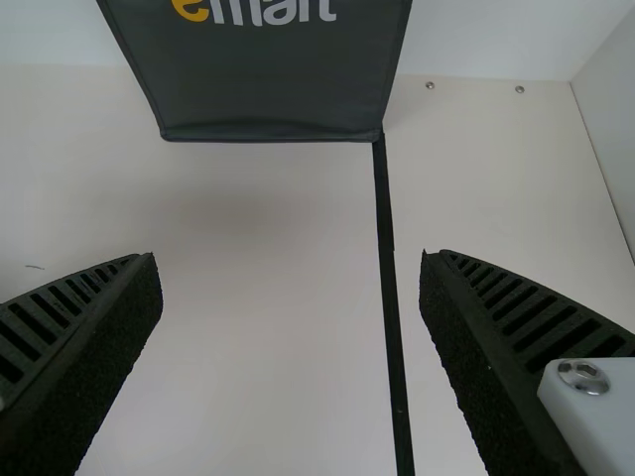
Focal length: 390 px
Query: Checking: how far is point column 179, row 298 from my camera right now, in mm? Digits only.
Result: 434
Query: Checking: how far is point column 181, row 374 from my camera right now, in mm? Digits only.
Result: 401
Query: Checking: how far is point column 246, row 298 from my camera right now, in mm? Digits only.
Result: 438
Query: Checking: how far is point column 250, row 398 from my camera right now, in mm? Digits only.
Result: 395
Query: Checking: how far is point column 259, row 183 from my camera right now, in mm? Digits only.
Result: 501
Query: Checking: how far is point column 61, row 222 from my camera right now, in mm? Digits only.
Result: 467
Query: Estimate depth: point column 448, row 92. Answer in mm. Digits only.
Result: 584
